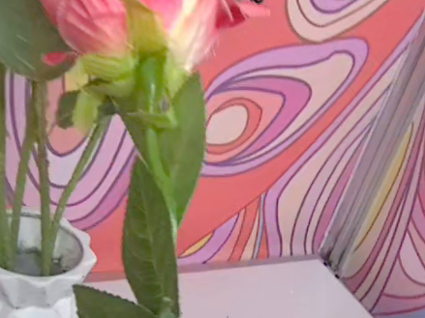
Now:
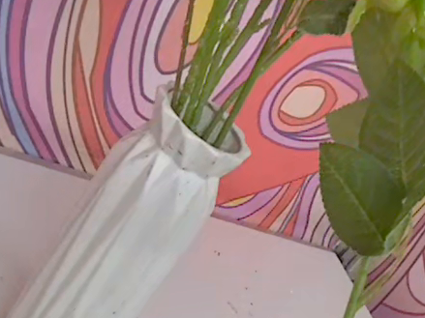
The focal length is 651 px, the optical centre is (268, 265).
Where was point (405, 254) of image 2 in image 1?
[386, 240]
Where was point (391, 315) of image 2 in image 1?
[393, 304]
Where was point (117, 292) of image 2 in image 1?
out of view
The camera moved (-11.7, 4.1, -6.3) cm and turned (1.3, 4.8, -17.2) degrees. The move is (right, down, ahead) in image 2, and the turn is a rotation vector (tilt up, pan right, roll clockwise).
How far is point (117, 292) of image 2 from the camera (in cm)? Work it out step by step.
In image 1: out of view, so can't triangulate
Estimated depth ≈ 45.0 cm
